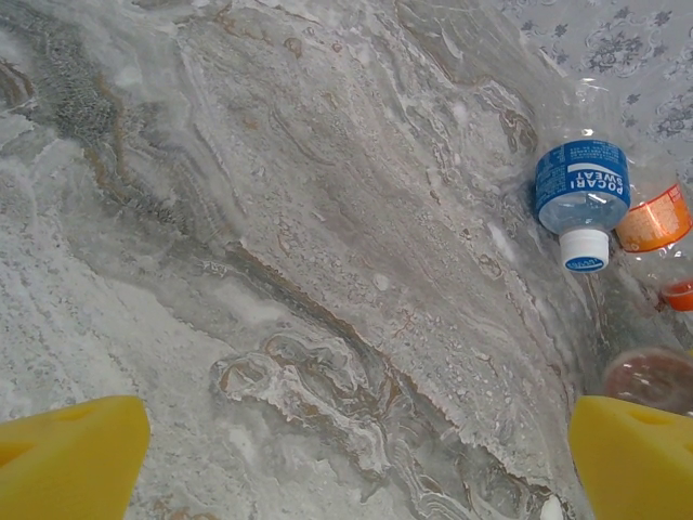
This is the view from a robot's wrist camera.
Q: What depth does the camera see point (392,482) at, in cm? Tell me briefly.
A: About 22.0 centimetres from the camera.
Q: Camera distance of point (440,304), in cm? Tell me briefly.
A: Looks like 27.0 centimetres.
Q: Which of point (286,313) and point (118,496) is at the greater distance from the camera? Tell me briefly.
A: I'd go with point (286,313).
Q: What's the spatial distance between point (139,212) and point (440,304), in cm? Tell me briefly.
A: Roughly 18.0 centimetres.
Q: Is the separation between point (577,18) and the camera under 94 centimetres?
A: yes
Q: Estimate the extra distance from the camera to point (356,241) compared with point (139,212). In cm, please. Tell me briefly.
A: Around 5.3 centimetres deeper.
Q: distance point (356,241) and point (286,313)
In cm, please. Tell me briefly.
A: My estimate is 6.4 centimetres.
